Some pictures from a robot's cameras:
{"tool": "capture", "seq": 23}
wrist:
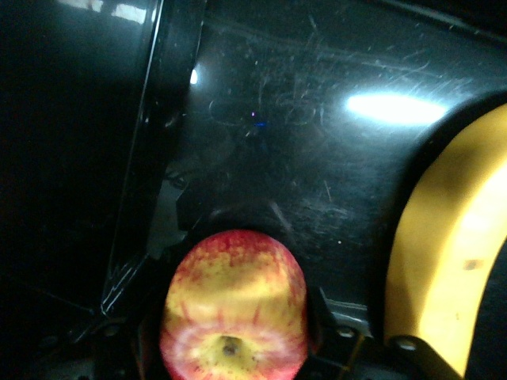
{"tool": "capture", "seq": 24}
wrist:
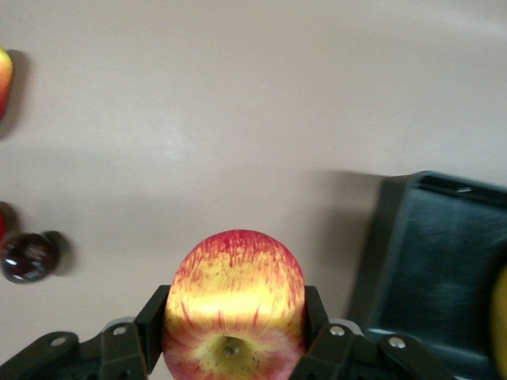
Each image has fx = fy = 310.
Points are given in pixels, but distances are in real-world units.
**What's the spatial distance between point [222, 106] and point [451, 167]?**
26.9 centimetres

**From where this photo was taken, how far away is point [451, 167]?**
34.4 centimetres

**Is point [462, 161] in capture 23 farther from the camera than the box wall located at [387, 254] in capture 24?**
no

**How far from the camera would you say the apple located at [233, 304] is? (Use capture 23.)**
11.9 centimetres

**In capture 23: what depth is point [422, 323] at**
14.5 centimetres

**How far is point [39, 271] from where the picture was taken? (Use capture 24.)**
35.9 centimetres

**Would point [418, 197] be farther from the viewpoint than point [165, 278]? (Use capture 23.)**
no

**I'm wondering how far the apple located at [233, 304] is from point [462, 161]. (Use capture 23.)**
11.8 centimetres

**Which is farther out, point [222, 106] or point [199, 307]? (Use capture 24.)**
point [222, 106]

